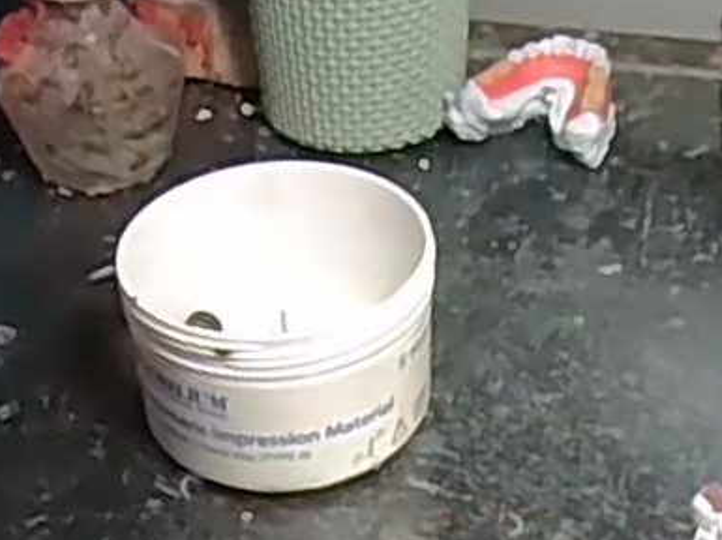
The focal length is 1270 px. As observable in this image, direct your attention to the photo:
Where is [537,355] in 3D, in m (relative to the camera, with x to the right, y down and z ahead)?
(0.058, 0.028, 0.418)

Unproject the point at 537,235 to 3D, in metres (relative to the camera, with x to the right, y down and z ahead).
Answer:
(0.065, -0.013, 0.476)

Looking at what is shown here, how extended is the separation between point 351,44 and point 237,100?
98 mm

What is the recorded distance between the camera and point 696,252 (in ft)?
1.521

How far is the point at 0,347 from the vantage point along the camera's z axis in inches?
16.92

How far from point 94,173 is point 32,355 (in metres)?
0.103

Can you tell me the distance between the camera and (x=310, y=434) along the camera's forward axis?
0.353 m

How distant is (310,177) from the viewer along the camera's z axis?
411 millimetres

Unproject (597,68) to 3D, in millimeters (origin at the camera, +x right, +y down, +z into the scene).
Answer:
(94, -81, 516)

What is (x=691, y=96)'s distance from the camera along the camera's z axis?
0.561m

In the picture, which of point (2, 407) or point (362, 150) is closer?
point (2, 407)

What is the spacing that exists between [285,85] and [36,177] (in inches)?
4.35

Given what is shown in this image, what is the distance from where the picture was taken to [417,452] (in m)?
0.382

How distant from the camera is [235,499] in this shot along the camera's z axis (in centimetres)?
36.8

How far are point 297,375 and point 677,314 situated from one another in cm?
15.4

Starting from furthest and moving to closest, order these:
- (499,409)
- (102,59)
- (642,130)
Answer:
(642,130), (102,59), (499,409)

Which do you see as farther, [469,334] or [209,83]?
[209,83]

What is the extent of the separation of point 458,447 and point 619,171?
0.172 meters

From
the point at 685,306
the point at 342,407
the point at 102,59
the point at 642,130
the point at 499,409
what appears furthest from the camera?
the point at 642,130

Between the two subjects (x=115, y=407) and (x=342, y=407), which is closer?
(x=342, y=407)

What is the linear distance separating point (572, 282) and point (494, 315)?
3.4cm

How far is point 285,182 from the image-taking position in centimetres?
40.8

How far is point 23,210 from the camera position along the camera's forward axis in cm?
50.8
